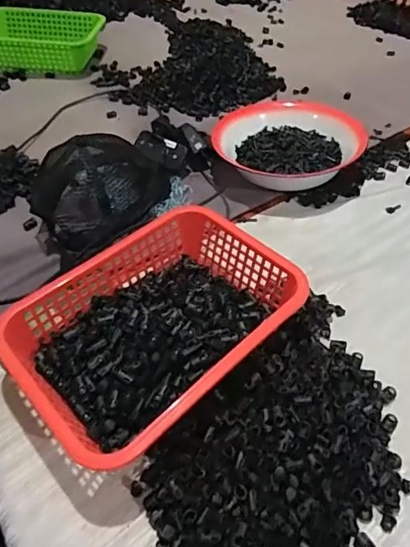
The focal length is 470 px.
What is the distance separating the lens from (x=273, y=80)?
40.06 inches

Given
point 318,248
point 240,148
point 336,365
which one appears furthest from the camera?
point 240,148

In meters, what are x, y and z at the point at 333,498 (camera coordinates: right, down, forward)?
(0.116, 0.203, 0.432)

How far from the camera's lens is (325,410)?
0.470 metres

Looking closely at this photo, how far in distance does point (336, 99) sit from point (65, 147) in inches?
24.19

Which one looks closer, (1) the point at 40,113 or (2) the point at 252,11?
(1) the point at 40,113

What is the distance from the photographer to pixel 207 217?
0.604 m

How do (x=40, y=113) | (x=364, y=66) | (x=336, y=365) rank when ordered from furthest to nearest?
1. (x=364, y=66)
2. (x=40, y=113)
3. (x=336, y=365)

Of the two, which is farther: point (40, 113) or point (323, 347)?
point (40, 113)

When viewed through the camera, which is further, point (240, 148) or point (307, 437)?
point (240, 148)

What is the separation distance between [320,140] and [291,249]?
261 millimetres

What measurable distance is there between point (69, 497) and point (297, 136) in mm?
654

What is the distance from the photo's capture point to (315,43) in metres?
1.216

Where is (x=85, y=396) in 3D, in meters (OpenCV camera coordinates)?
(-0.122, 0.126, 0.493)

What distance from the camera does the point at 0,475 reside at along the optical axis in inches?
18.46

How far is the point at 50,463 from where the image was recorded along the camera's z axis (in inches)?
18.80

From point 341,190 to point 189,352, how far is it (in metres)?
0.417

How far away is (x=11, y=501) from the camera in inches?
17.87

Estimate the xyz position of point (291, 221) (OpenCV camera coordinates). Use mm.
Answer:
(136, -82, 722)

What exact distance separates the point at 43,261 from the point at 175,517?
37.7cm

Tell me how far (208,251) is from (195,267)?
0.027m

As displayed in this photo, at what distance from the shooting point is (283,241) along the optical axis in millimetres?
682

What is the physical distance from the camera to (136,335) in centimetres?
53.2
